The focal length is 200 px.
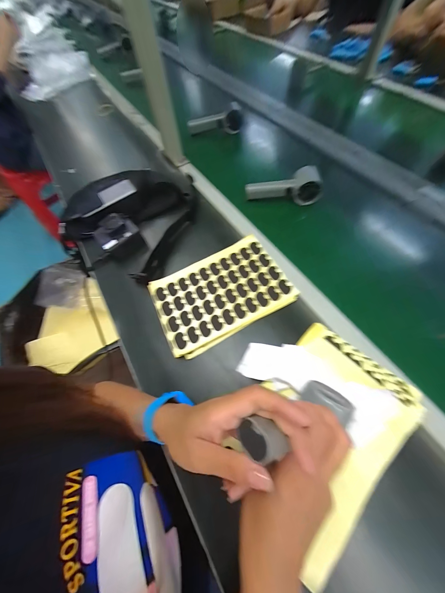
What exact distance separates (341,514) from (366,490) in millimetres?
38

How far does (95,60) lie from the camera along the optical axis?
104.2 centimetres

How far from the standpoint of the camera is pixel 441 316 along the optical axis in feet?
1.99

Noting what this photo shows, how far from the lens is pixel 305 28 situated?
40.11 inches

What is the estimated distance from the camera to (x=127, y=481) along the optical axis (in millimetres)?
201

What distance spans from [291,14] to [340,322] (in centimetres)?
137.7

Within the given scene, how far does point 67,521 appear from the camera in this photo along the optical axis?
0.511 ft

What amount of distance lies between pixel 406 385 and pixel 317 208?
0.41 meters

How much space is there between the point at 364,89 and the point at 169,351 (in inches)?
42.01

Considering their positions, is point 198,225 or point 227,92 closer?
point 198,225

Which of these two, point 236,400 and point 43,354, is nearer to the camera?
point 236,400

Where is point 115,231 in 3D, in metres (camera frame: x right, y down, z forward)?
(-0.222, -0.136, 0.426)

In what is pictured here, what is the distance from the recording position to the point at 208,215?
44.9cm

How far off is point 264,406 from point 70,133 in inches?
50.49

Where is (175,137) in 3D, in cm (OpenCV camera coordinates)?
(-17.1, -58.1, 74.7)

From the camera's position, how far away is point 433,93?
26.07 inches

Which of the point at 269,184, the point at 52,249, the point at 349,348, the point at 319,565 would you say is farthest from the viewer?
the point at 52,249

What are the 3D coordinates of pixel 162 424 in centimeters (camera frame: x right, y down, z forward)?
(-6.2, 13.3, 21.2)

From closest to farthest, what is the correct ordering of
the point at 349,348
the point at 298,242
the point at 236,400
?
the point at 236,400 → the point at 349,348 → the point at 298,242

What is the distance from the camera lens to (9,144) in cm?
100.9

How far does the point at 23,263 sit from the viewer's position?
5.637ft

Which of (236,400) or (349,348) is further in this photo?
(349,348)

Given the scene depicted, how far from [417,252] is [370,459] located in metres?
0.64
